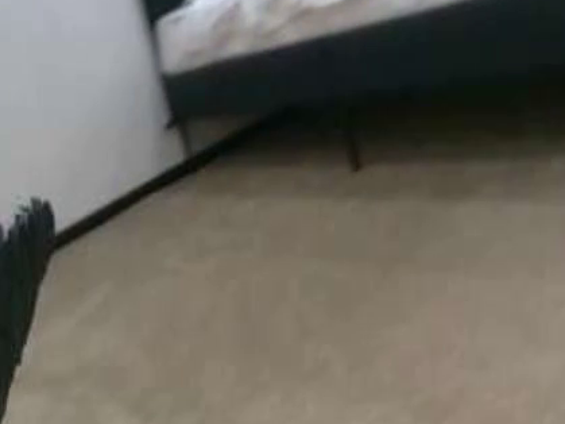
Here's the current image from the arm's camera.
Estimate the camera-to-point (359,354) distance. ~3.8 feet
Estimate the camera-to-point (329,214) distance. ~6.0 feet
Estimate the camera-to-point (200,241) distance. ~6.5 feet
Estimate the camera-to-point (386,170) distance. ~6.5 feet
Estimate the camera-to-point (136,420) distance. ~4.0 feet
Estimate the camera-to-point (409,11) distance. ~5.7 feet
